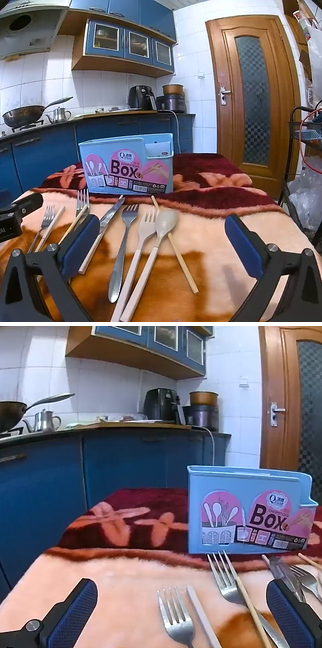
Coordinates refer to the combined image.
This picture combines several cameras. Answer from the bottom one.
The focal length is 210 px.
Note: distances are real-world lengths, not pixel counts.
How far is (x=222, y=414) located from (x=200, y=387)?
1.076 feet

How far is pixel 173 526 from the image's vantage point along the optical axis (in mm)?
335

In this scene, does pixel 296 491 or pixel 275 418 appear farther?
pixel 275 418

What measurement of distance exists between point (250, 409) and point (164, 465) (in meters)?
0.920

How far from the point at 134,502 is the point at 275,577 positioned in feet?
1.133

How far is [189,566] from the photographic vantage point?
22.6 centimetres

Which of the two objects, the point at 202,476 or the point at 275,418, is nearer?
the point at 202,476

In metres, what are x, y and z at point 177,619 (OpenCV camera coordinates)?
(0.011, 0.110, 0.149)

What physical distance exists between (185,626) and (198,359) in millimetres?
1817

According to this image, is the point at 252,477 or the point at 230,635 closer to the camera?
the point at 230,635

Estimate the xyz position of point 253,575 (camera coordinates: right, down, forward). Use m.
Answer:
(0.101, 0.096, 0.197)

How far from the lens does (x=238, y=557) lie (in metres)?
0.238

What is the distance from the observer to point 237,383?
1456 mm

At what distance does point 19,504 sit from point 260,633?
0.666 meters

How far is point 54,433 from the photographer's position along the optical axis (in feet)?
1.883

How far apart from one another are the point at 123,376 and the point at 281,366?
112.3cm

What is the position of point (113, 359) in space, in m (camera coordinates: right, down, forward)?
(-0.333, -0.866, 1.184)

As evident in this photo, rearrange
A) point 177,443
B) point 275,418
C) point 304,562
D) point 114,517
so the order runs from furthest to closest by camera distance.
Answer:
point 275,418, point 177,443, point 114,517, point 304,562

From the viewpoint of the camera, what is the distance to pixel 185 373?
61.71 inches

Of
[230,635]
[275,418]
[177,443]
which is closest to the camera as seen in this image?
[230,635]

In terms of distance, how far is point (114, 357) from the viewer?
114.9cm

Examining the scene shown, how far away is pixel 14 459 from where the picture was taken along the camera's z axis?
0.504m

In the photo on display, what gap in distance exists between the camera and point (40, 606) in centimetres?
15.8
